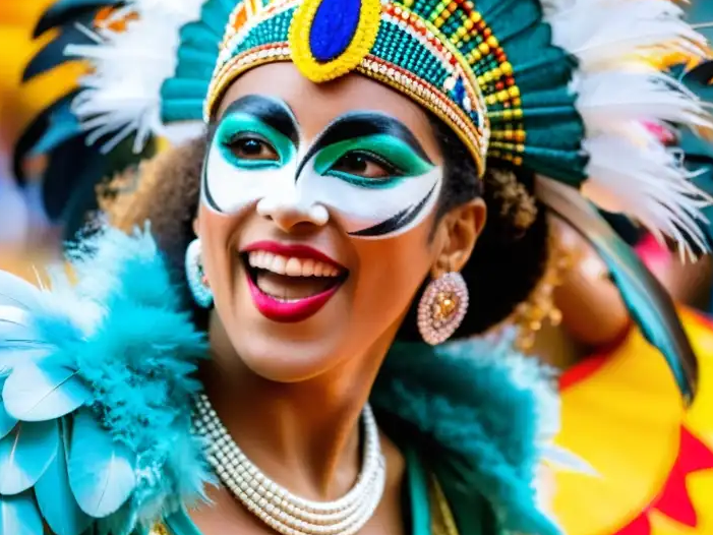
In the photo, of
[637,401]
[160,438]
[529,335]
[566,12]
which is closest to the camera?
[160,438]

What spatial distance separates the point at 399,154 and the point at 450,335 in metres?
0.42

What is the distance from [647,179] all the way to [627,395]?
4.20ft

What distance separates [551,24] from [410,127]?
1.09 ft

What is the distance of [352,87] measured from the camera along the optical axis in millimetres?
1745

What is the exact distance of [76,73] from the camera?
8.94ft

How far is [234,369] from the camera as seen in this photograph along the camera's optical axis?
72.9 inches

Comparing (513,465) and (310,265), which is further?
(513,465)

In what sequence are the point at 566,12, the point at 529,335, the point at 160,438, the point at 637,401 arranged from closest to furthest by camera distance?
1. the point at 160,438
2. the point at 566,12
3. the point at 529,335
4. the point at 637,401

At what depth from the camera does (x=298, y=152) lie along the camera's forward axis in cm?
173

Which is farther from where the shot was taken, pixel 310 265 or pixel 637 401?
pixel 637 401

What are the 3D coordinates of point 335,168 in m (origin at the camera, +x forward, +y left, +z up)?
(1.74, 0.03, 0.14)

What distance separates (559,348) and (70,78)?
144 centimetres

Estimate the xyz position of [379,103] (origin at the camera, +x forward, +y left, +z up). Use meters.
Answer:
(1.76, -0.03, 0.23)

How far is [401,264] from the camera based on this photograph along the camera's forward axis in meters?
1.80

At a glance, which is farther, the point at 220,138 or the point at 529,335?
the point at 529,335

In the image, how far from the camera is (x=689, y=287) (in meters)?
5.03

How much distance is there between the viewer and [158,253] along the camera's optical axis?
1914 mm

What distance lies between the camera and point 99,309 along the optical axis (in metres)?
1.77

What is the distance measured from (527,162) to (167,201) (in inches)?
23.1

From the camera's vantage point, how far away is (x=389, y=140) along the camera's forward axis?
1.75 metres

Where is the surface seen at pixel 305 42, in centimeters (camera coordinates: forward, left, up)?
(172, 7, 31)

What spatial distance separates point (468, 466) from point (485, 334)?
9.8 inches
